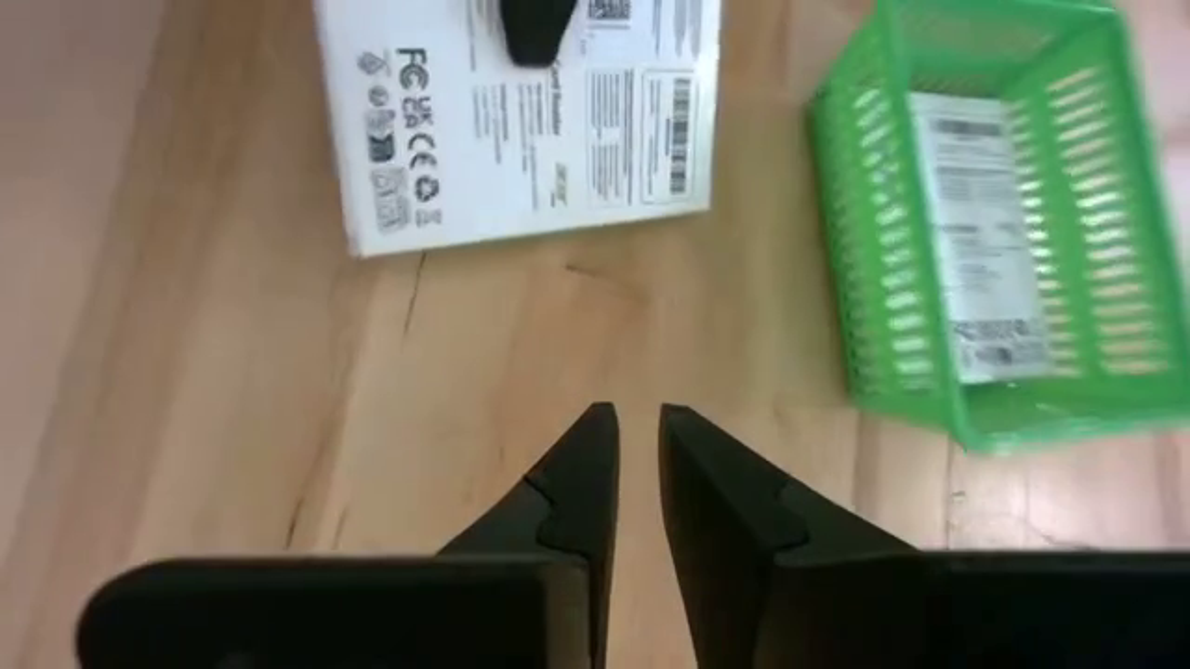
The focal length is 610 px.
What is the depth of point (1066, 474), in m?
0.246
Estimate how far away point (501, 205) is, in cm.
17.5
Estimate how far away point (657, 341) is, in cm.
20.1
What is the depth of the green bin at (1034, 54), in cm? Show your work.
Actual span ~ 11.5 cm
Opposite edges: (827, 242), (1160, 192)
Span in the image = sqrt((1160 - 827)**2 + (242 - 192)**2) = 337 px
Depth = focal length * actual span / span in the image = 610 * 11.5 / 337 = 20.8 cm
